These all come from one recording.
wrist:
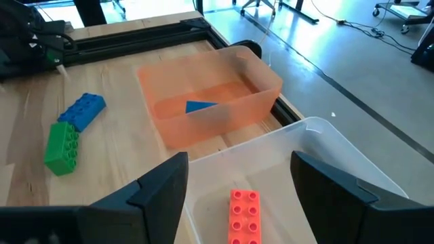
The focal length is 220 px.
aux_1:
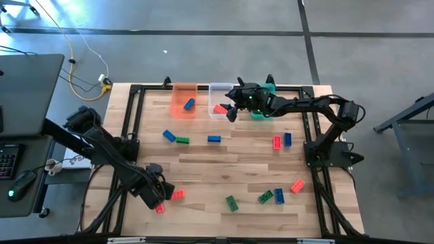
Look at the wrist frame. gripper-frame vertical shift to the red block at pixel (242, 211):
down: 11.0 cm
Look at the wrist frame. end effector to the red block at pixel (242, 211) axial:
8.4 cm
